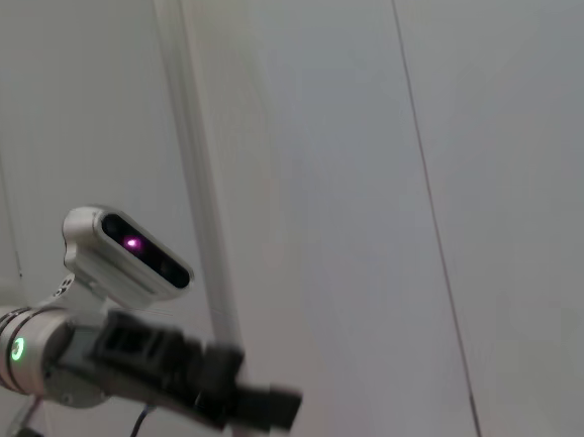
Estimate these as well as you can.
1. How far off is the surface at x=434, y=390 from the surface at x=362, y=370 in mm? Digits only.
146
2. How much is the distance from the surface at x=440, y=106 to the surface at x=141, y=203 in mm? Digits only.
803
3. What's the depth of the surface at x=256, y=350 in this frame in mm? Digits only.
1112
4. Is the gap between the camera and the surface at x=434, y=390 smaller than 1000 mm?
yes
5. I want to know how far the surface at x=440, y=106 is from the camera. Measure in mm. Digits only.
587
